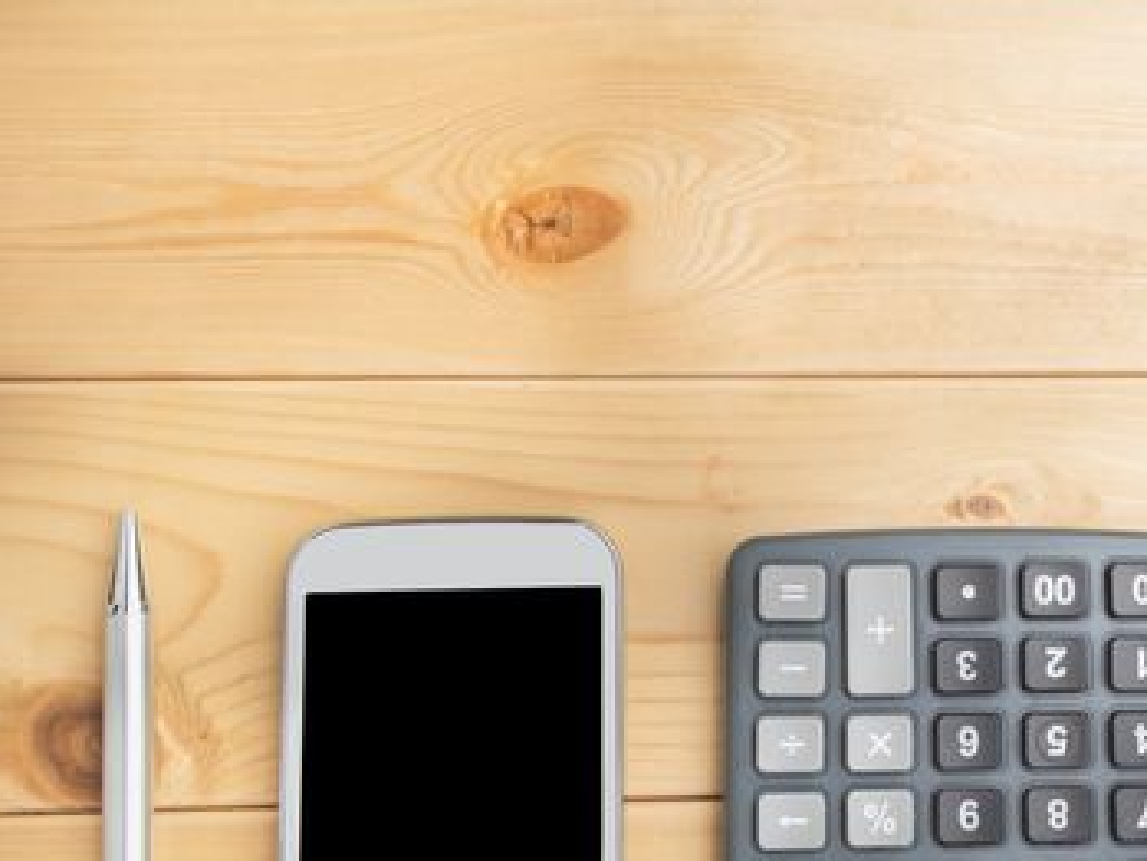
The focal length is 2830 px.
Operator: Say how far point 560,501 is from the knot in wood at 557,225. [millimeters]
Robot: 61 mm
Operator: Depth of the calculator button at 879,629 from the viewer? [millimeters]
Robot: 615 mm
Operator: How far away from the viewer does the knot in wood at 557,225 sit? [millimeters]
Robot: 630 mm
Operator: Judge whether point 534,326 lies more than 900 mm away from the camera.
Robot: no
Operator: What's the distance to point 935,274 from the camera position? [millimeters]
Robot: 633 mm
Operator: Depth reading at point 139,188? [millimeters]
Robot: 626 mm
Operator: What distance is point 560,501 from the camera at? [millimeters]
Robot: 624 mm
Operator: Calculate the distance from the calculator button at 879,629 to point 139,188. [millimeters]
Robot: 190 mm
